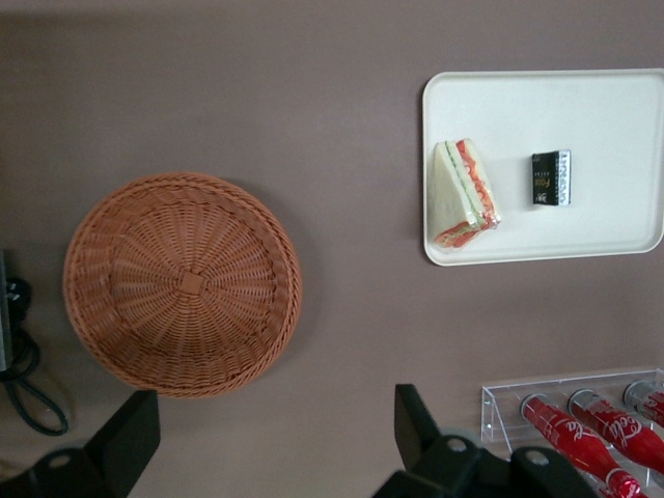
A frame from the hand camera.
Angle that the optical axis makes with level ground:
80°
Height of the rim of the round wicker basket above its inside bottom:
1.8 inches
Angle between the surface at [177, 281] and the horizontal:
2°
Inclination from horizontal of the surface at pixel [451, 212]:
86°
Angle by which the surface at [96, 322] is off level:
61°
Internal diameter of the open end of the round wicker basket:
10.8 inches
